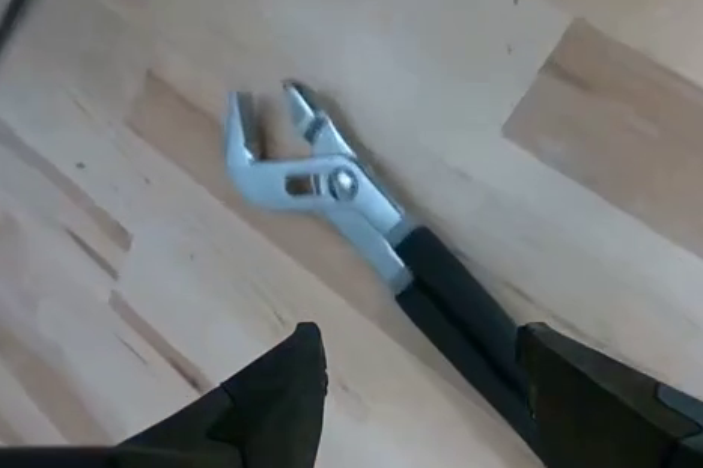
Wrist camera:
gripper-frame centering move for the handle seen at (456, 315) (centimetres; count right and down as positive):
[1.8, 2.4]
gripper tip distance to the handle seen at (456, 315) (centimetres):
6.8
